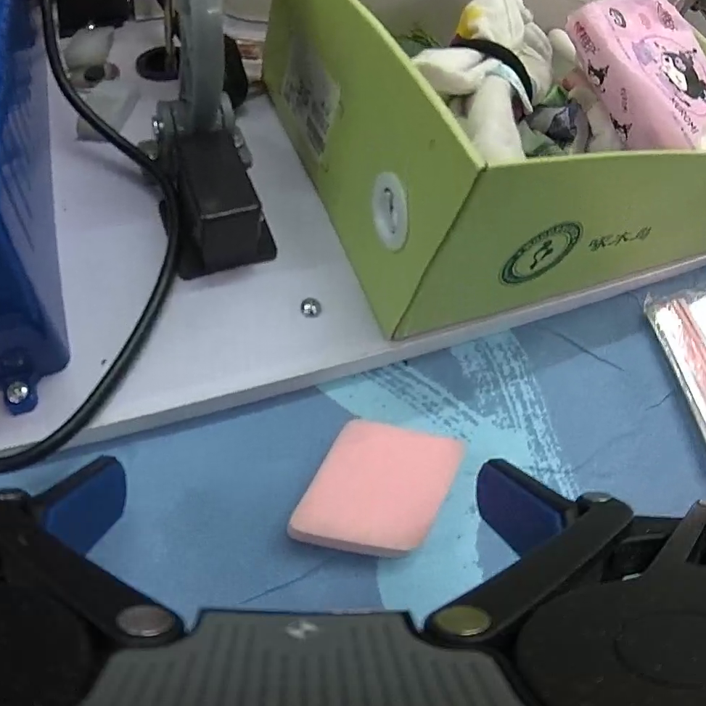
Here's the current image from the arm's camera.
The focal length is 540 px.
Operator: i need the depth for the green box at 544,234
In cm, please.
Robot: Around 16.3cm
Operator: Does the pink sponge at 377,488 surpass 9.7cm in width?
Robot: No
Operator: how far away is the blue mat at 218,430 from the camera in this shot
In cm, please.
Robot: Around 18.4cm
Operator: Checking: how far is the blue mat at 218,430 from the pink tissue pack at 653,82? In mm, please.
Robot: Around 240mm
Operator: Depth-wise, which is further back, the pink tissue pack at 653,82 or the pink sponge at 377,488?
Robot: The pink tissue pack
